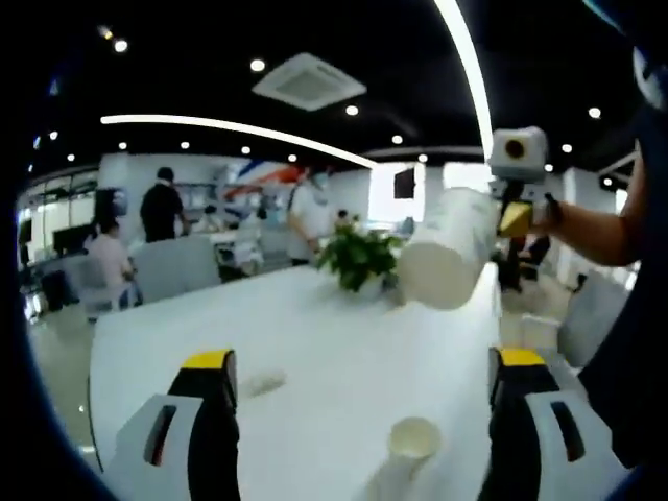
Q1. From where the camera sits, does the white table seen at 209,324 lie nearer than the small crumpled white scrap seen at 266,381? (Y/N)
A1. N

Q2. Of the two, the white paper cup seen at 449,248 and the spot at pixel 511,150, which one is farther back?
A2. the spot at pixel 511,150

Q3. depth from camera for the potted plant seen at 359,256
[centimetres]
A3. about 79.3 centimetres

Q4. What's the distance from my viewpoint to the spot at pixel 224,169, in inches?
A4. about 169.8 inches

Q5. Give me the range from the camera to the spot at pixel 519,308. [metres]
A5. about 2.227 metres

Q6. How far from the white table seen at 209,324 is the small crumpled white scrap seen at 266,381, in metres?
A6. about 0.360 metres

